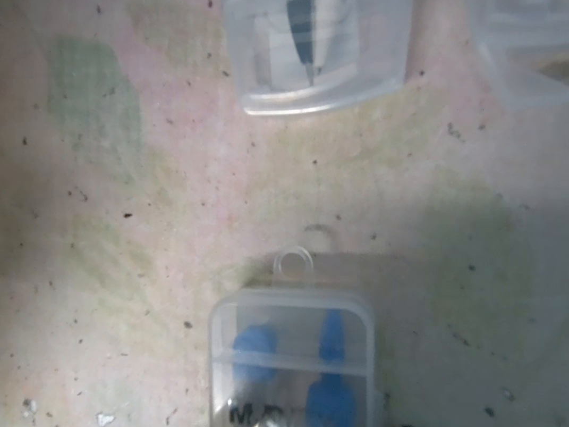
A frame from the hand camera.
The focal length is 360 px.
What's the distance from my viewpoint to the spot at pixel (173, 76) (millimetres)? The camera is 107 millimetres from the spot at pixel (173, 76).
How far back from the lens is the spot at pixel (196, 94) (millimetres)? Depth: 105 millimetres.
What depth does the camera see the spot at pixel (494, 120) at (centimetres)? Somewhere near 8.5 centimetres.
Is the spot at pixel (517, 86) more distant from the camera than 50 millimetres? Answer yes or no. yes
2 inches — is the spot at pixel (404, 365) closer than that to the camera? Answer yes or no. no
